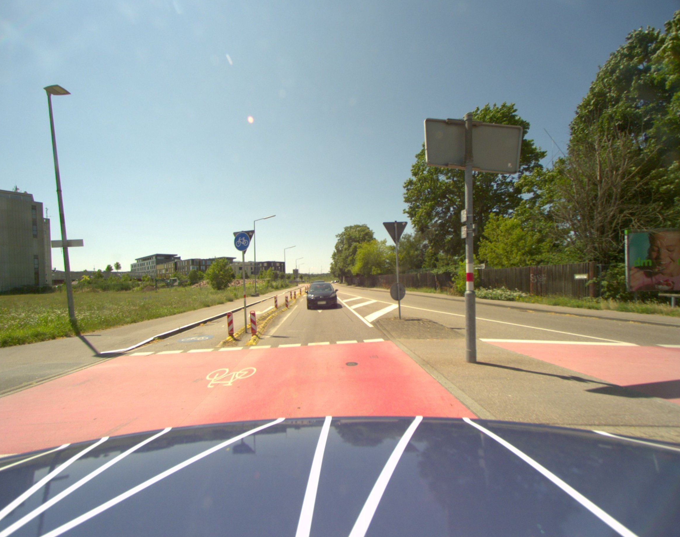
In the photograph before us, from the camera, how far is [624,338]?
704 cm

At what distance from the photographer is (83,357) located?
6.22 metres

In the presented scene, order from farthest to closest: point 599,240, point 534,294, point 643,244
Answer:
point 534,294, point 599,240, point 643,244

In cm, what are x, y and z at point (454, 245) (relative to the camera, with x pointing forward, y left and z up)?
(3737, -1555, 301)

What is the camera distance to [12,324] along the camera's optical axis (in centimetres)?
999

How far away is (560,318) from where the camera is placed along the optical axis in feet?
35.7

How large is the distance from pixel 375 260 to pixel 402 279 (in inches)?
531

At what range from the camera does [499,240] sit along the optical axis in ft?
68.2

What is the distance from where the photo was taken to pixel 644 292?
11983mm

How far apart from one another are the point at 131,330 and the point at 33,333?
2.41 metres

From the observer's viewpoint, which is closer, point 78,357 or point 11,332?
point 78,357

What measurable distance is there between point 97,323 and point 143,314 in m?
2.20

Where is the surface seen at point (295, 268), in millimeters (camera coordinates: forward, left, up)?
(77700, 13081, -156)

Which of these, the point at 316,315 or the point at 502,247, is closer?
the point at 316,315

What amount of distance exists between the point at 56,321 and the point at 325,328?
415 inches

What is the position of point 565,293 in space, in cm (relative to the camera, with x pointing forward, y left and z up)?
(1383, -1126, -129)

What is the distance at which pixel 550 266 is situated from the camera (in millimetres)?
14922

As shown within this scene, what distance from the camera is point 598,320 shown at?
32.5ft

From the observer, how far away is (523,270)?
53.7 ft

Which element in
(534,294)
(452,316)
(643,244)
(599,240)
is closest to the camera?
(452,316)

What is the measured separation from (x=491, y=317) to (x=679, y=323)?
16.5 ft

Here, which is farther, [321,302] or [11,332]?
[321,302]

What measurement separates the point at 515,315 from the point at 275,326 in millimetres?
9994
